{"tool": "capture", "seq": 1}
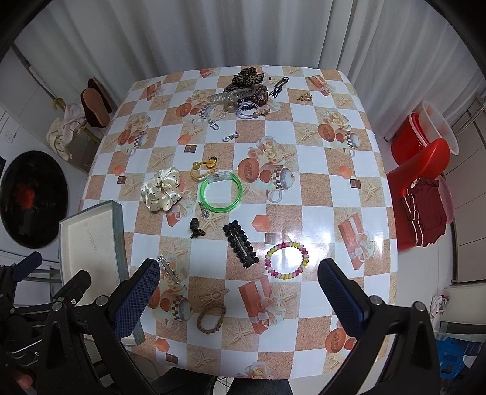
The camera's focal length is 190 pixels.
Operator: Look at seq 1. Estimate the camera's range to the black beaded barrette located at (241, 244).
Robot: 304 mm.
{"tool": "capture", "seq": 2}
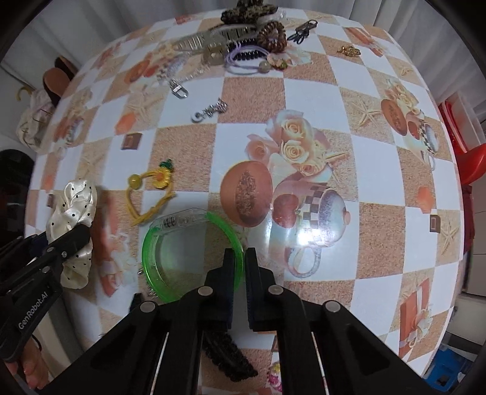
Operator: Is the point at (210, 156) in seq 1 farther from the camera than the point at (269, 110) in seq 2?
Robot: Yes.
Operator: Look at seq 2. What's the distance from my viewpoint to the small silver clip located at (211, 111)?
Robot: 163 mm.
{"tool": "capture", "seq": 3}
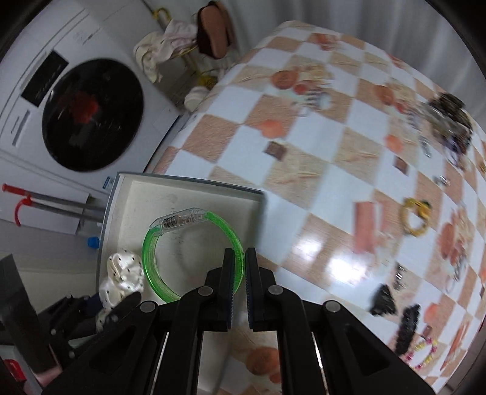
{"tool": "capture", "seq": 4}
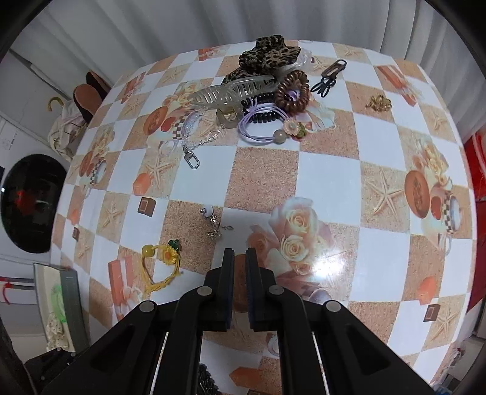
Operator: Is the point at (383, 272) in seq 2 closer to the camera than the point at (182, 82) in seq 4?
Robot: Yes.
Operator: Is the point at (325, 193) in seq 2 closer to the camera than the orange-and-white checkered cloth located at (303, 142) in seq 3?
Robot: Yes.
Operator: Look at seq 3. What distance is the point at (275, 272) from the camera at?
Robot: 190 mm.
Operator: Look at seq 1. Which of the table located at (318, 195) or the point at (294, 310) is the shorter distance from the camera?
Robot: The point at (294, 310).
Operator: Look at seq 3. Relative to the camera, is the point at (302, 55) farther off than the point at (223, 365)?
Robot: Yes.
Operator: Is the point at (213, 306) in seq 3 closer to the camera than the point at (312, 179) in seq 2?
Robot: Yes.
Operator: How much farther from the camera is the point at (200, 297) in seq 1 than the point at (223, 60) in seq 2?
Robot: 115 mm.
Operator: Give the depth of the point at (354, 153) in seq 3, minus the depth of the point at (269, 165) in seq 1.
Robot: -157 mm.
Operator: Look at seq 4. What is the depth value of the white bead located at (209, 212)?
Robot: 178 mm.
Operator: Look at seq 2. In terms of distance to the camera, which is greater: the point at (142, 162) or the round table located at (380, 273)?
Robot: The point at (142, 162).
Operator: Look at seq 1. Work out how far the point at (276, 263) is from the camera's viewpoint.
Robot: 296 mm.
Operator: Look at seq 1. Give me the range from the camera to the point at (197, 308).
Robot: 283 mm.
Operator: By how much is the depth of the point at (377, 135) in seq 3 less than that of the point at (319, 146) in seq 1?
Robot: 166 mm.
